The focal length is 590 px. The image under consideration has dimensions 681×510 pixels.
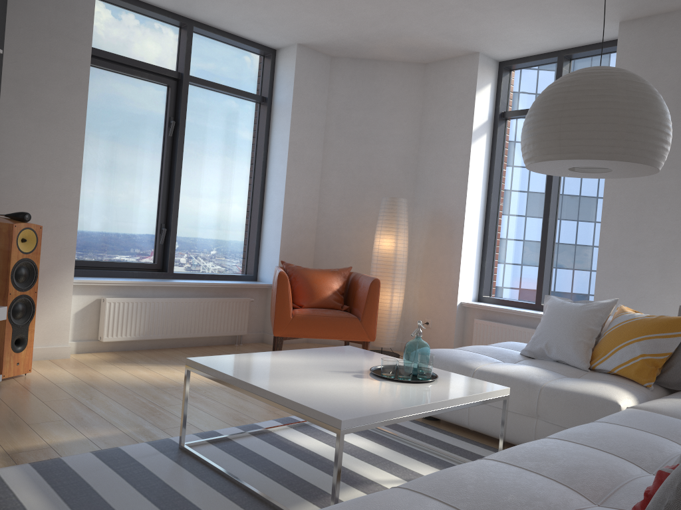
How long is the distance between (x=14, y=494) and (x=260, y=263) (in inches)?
157

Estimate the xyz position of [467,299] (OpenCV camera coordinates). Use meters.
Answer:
(1.24, 0.43, 5.77)

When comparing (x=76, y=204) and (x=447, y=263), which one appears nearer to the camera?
(x=76, y=204)

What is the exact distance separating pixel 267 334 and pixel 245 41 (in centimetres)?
291

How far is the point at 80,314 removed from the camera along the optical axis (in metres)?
4.73

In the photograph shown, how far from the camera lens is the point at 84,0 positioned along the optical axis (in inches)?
175

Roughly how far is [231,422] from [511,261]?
11.4 ft

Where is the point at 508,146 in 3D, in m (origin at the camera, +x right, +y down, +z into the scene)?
(1.67, -1.08, 5.88)

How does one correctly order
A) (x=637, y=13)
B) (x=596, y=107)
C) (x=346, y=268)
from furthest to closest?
(x=346, y=268) → (x=637, y=13) → (x=596, y=107)

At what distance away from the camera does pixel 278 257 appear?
5.87 m

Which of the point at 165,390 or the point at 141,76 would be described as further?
the point at 141,76

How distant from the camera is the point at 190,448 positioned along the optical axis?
2774 mm

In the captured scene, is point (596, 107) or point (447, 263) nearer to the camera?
point (596, 107)

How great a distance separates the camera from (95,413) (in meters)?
3.27

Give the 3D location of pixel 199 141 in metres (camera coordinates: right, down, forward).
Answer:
(-1.36, -1.09, 5.69)

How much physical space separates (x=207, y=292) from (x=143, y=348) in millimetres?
769

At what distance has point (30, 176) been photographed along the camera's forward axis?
4273mm

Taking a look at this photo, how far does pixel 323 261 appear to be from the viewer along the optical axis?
6.17 meters

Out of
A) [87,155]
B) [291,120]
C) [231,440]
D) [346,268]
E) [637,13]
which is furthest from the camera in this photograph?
[291,120]

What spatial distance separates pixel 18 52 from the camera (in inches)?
164

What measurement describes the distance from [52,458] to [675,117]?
455cm

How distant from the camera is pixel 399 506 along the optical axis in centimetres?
141

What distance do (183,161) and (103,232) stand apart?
39.6 inches
